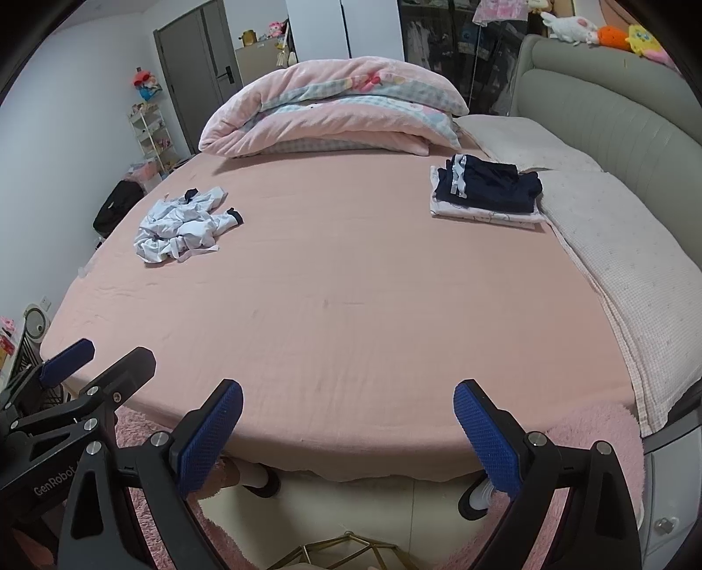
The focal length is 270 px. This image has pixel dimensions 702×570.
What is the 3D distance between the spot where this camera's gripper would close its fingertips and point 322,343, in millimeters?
225

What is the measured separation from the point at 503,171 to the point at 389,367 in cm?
47.8

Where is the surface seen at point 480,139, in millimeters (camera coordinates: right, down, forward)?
(486, -611, 793)

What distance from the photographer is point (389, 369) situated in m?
0.31

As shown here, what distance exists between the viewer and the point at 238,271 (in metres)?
0.47

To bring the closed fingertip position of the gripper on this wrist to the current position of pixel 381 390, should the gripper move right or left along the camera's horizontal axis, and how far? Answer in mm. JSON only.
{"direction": "right", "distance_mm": 34}

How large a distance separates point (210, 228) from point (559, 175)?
907 millimetres

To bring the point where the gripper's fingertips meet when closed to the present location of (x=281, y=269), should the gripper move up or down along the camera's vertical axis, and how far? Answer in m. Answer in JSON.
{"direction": "up", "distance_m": 0.094}

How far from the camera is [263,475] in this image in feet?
1.88

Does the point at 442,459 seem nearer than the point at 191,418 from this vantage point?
No

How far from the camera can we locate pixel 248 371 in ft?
1.10

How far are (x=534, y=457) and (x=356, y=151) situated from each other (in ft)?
3.07

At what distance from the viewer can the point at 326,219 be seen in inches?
21.30

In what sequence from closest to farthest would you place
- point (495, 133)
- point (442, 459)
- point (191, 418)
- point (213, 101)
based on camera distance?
point (191, 418) < point (442, 459) < point (495, 133) < point (213, 101)

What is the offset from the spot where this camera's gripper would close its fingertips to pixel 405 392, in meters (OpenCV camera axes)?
(0.062, 0.067, 0.164)

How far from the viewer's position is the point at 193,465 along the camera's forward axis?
0.06 meters

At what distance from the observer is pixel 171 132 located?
75.62 inches

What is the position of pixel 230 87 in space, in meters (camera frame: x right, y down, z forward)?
(-1.172, -2.096, 1.811)

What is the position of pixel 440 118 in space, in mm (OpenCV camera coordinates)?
(275, -566, 654)

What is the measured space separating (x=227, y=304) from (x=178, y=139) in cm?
291.7

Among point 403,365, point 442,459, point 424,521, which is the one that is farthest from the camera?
point 424,521

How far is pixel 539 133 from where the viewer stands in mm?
731

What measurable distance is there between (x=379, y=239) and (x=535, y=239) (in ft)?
1.04

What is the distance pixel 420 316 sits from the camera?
358mm

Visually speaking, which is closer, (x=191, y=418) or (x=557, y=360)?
(x=191, y=418)

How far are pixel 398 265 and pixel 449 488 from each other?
584mm

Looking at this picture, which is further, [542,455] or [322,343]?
[322,343]
